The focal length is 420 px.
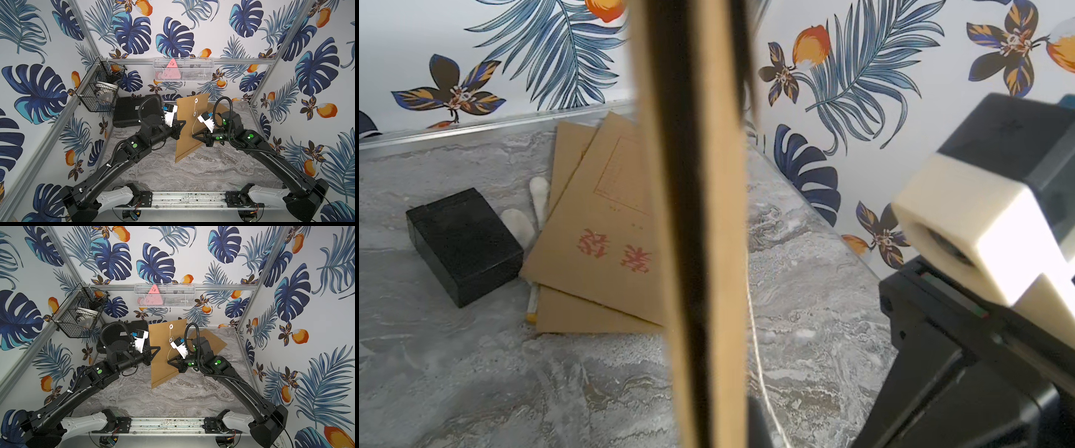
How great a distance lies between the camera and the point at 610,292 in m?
0.506

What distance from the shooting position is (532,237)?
1.697 ft

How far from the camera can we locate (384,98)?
0.509m

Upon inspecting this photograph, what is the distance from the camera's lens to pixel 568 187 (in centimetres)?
57.6

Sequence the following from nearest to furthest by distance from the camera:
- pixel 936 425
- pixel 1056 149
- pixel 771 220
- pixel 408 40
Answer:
pixel 1056 149 < pixel 936 425 < pixel 408 40 < pixel 771 220

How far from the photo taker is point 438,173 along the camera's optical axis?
1.721ft

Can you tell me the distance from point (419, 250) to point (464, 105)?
218 millimetres

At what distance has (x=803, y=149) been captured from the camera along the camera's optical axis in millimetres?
835

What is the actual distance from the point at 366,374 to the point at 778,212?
1.813 feet

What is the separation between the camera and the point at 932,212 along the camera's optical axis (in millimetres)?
107

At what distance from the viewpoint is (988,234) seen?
9.6 centimetres

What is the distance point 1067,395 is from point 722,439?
13.0cm

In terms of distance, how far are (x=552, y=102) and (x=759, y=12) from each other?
1.455 ft

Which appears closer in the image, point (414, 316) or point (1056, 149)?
point (1056, 149)

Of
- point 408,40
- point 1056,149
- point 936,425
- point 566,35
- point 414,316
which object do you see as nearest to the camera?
point 1056,149

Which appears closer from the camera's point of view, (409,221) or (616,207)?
(409,221)

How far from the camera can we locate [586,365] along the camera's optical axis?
458mm

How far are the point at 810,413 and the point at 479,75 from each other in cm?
58.7

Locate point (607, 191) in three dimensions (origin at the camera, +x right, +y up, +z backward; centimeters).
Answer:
(-15.5, 4.6, -59.8)

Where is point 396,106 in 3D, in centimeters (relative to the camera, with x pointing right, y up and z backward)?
(-39.6, 13.9, -52.4)

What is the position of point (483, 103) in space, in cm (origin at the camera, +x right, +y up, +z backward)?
(-32.8, 16.1, -59.0)

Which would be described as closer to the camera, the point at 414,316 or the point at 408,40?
the point at 414,316

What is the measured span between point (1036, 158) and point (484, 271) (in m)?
0.464
